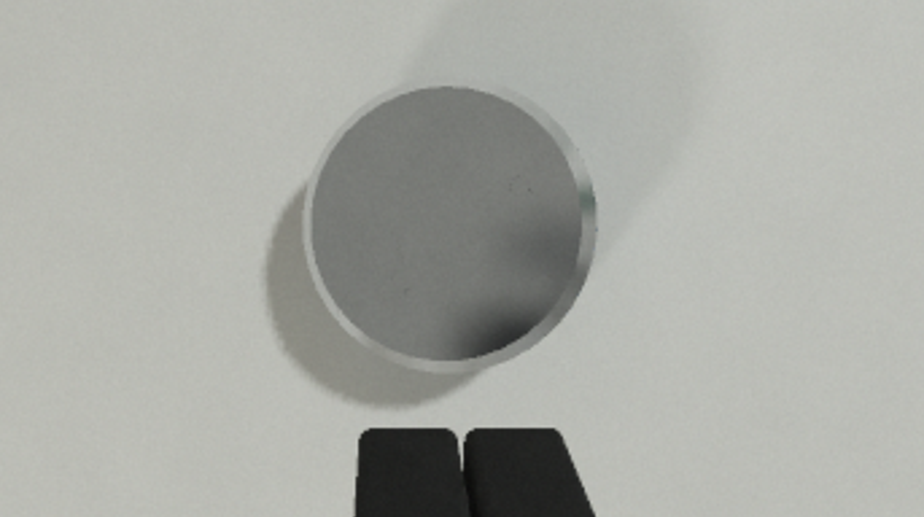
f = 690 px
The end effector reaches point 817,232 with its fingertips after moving 0.115 meters right, 0.001 meters up and 0.109 meters forward.
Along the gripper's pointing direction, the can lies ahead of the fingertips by 0.101 meters.
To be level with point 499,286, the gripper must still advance 0.093 meters.
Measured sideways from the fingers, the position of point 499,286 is 0.021 meters right.
